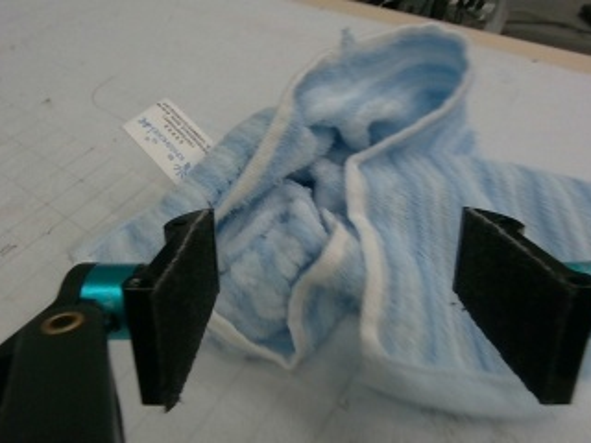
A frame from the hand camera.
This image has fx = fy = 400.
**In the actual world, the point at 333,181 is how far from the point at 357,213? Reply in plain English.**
~18 millimeters

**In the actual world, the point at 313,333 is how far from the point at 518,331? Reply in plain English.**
~93 millimeters

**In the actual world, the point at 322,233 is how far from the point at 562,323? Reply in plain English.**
~94 millimeters

